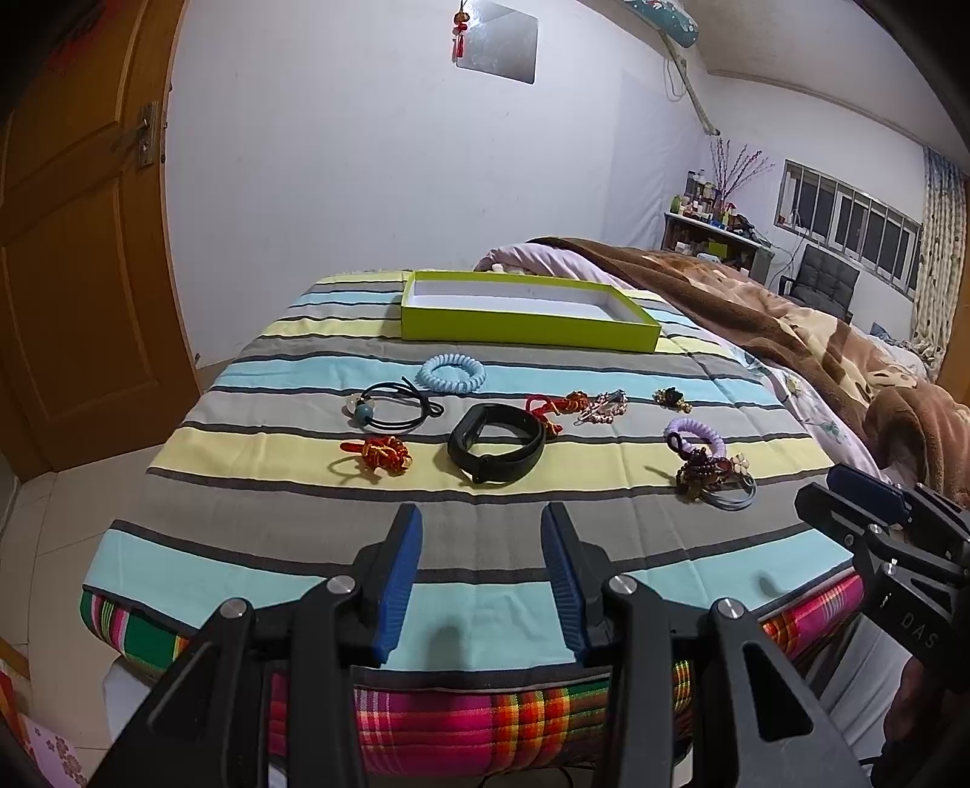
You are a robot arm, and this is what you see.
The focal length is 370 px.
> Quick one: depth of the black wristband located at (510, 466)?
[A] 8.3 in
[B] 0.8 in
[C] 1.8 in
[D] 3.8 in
A
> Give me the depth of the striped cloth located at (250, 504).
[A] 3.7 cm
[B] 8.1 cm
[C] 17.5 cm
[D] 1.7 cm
C
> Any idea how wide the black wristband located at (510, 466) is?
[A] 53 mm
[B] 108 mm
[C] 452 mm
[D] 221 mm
A
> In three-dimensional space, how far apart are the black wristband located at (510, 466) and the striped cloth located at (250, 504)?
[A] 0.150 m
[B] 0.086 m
A
